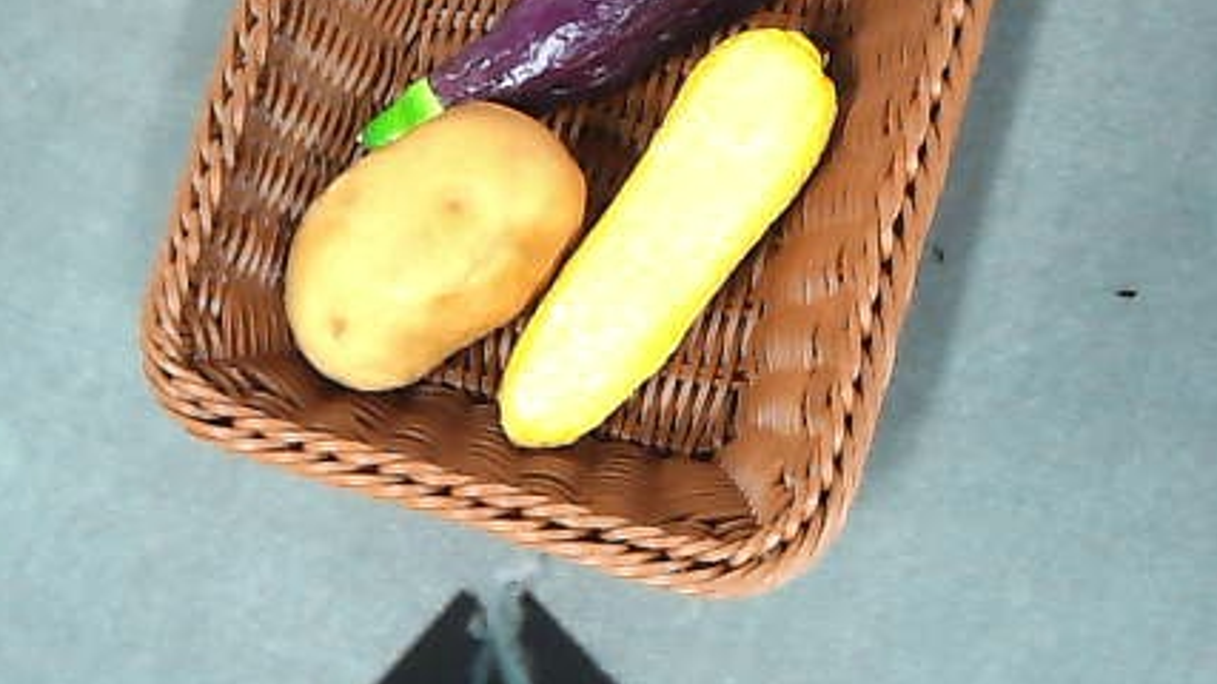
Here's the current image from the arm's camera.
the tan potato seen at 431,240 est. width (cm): 6.0
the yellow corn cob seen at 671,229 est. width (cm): 3.9
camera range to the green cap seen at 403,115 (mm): 377
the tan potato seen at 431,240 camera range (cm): 33.8
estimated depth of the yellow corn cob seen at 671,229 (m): 0.346
